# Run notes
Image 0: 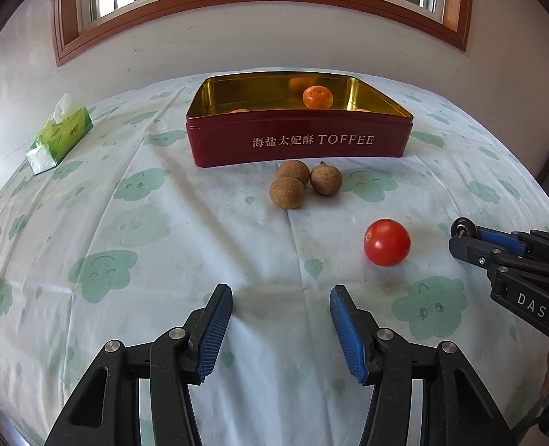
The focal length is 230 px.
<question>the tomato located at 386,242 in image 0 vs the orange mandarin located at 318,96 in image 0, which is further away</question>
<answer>the orange mandarin</answer>
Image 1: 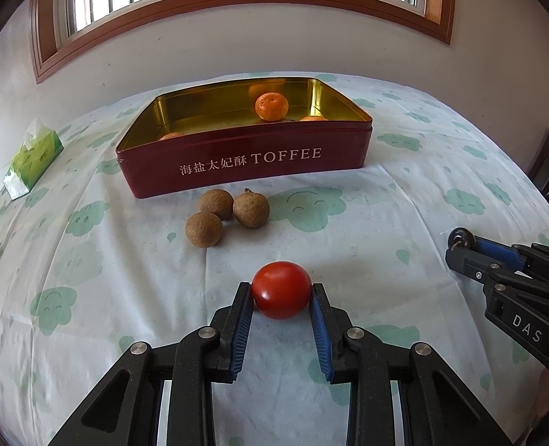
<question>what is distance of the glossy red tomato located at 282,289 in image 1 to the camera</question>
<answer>103 mm</answer>
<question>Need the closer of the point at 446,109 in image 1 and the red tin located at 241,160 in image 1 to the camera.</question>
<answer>the red tin located at 241,160 in image 1</answer>
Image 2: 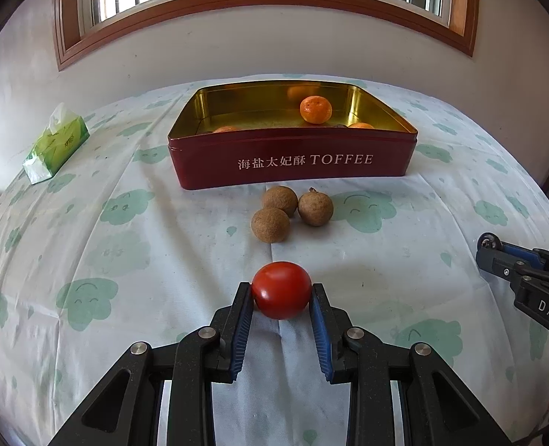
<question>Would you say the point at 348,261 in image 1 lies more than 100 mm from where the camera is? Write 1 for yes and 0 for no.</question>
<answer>1</answer>
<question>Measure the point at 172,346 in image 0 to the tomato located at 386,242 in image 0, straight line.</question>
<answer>121 mm</answer>
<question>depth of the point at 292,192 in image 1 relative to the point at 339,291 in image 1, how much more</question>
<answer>57 mm</answer>
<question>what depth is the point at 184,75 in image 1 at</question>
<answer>552 mm</answer>
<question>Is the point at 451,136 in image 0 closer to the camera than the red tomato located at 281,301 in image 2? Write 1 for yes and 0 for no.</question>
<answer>0</answer>
